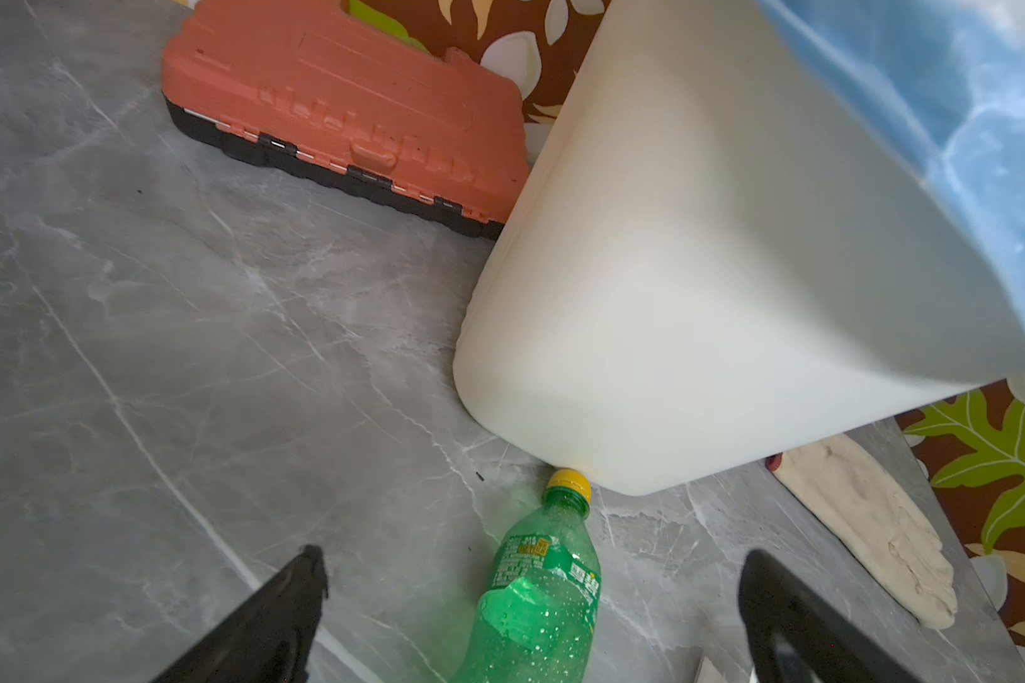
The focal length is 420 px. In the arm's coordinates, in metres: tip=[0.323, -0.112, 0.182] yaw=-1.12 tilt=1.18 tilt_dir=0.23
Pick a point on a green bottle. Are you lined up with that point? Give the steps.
Green bottle: pixel (517, 679)
Spot straight below the gripper: (367, 644)
Gap right in the image ~ 0.057 m
Gap up in the image ~ -0.013 m
Image right, in the arm's axes = (cos(yaw), sin(yaw)) = (cos(-1.12), sin(-1.12)) = (0.436, -0.900)
Image up, in the arm's axes = (-sin(yaw), cos(yaw)) = (0.900, 0.436)
Move = gap right * image right + gap up * image up = 0.057 * (0.436, -0.900) + (-0.013) * (0.900, 0.436) = (0.013, -0.057) m
Target = tip + move = (0.323, -0.112) + (0.013, -0.057) = (0.336, -0.169) m
Length of the move = sqrt(0.013**2 + (-0.057)**2) = 0.058 m
Lined up (within 0.02 m)? 0.058 >= 0.02, so no
